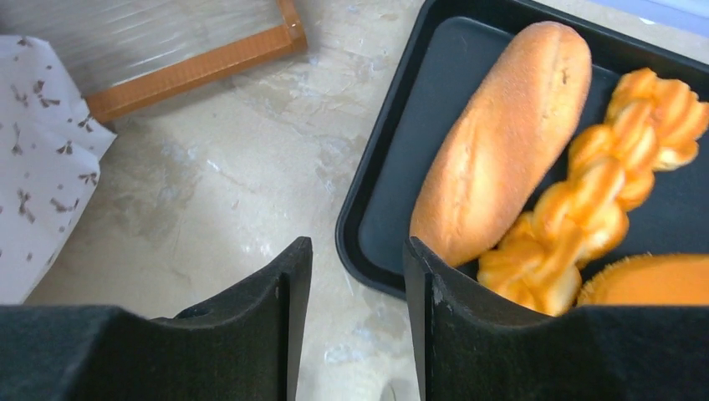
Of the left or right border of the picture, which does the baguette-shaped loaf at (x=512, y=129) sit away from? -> left
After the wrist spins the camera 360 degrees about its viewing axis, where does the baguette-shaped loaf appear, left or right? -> right
